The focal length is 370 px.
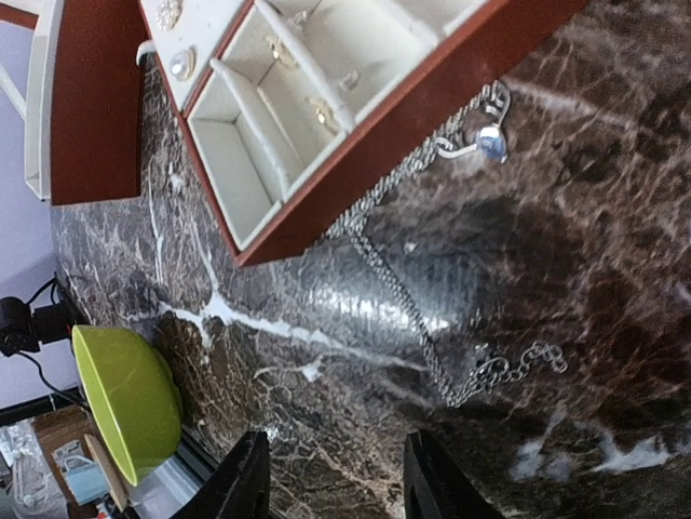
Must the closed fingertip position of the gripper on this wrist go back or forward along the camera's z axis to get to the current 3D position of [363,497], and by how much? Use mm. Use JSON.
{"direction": "forward", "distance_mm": 27}

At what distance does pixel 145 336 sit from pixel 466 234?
0.792 feet

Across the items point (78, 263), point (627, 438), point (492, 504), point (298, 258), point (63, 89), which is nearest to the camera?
point (627, 438)

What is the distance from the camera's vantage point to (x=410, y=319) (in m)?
0.10

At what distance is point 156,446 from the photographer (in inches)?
7.08

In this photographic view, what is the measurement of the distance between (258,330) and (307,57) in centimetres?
10.2

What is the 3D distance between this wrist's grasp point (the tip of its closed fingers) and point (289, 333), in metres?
0.05

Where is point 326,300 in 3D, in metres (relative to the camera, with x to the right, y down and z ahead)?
(-0.003, 0.012, 0.115)

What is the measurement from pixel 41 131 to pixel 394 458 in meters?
0.23

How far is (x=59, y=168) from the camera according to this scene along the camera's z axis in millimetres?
163

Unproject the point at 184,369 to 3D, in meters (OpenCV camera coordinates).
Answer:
(-0.090, 0.065, 0.203)

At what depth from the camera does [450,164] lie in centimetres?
8.2

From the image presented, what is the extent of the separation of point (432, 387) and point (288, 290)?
0.06 m

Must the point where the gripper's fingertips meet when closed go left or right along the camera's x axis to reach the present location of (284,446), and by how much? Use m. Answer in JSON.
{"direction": "left", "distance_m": 0.023}

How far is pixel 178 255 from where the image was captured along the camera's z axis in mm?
180

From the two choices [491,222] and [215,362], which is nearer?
[491,222]

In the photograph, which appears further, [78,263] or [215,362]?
[78,263]

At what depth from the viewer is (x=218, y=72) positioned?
0.314ft

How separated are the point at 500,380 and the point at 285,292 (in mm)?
76

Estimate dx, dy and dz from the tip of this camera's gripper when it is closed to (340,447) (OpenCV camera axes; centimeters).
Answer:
(0.2, 1.6, 2.9)

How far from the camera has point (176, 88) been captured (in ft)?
0.37

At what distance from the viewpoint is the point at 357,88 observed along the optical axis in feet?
0.29

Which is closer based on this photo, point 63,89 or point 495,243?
point 495,243

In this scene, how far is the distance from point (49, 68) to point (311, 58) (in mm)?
177

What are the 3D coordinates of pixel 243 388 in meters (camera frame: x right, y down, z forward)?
(-0.042, 0.059, 0.160)

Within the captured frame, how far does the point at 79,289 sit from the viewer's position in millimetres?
421

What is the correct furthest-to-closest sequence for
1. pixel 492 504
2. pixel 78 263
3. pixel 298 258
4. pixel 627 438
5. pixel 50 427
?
pixel 50 427 > pixel 78 263 > pixel 298 258 > pixel 492 504 > pixel 627 438
